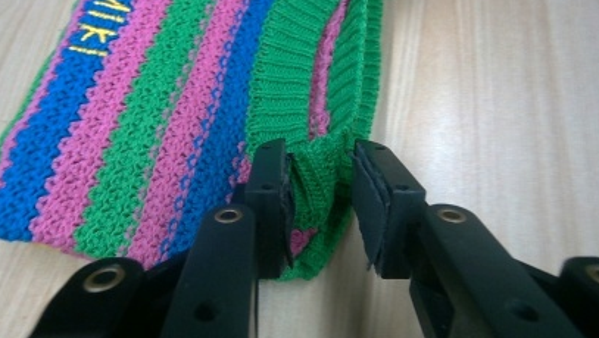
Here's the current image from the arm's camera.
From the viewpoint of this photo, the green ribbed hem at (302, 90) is 0.112 meters away.
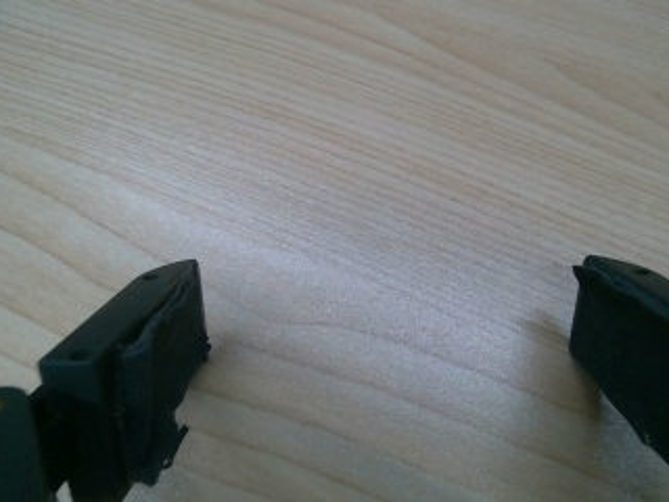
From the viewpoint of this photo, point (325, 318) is 0.106 meters away.
